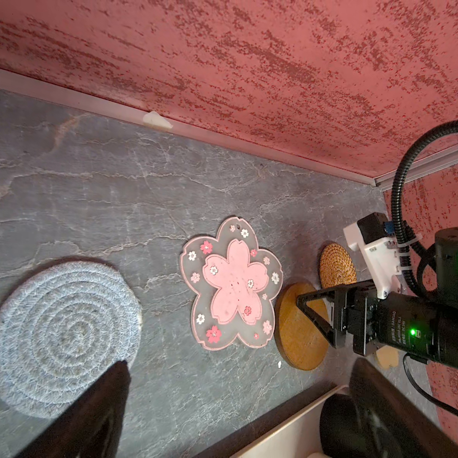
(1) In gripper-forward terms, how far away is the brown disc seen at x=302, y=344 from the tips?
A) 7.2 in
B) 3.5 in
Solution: A)
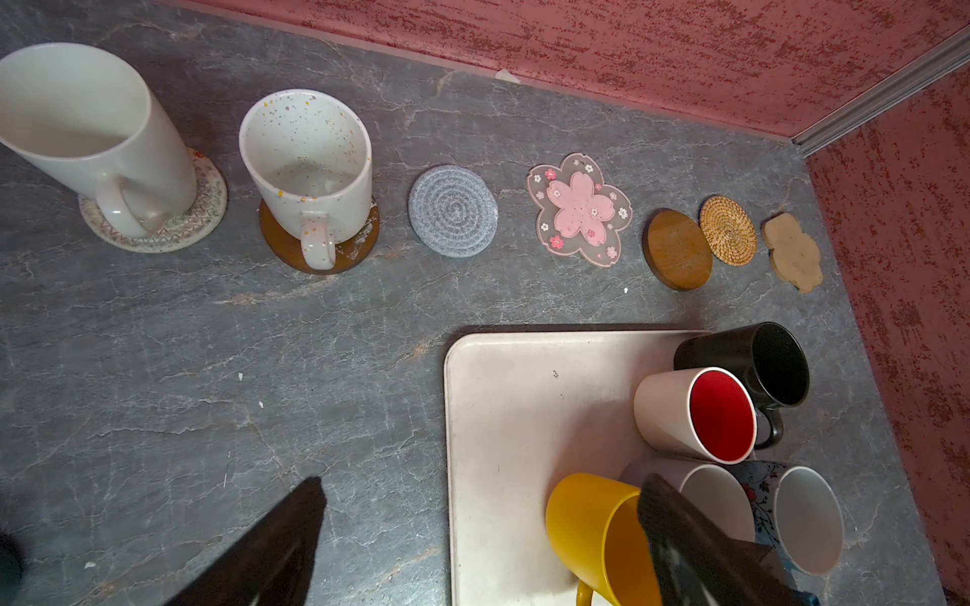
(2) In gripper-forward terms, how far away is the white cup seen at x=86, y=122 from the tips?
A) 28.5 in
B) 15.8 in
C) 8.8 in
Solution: C)
